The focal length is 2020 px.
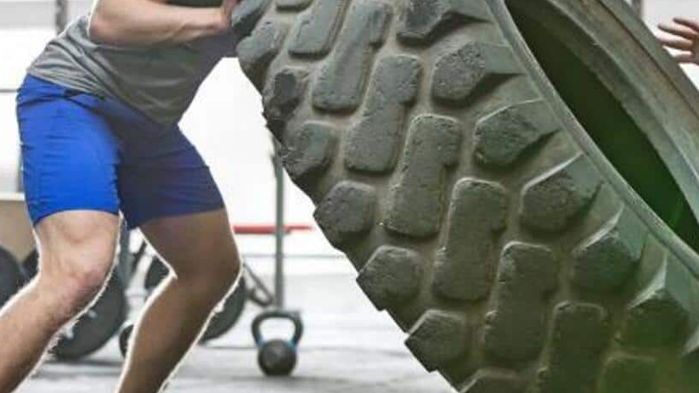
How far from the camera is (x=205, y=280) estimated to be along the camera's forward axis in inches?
123

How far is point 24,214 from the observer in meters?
7.26

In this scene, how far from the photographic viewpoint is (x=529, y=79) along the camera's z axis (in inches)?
93.2

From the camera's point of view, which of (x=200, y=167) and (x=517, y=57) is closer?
(x=517, y=57)

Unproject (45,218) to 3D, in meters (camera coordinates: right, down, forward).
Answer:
(-0.42, 0.03, 2.81)

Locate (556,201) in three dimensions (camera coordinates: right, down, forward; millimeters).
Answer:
(235, 6, 2290)

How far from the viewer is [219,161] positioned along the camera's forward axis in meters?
9.82

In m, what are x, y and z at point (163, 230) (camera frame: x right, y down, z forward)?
(-0.28, 0.05, 3.08)

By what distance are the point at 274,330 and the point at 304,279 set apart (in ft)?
6.11

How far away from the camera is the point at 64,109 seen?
2.87 m

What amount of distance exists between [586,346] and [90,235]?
0.79 m

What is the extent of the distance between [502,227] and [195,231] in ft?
2.83

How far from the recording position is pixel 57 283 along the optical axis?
109 inches

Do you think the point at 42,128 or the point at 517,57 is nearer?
the point at 517,57

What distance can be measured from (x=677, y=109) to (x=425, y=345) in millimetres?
959

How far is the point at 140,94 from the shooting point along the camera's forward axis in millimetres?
2897

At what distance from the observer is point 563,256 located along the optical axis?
231 cm

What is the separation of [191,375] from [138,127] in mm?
2690

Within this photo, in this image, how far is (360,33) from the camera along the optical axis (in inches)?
95.3

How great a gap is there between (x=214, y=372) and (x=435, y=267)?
342 centimetres

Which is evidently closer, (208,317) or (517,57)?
(517,57)
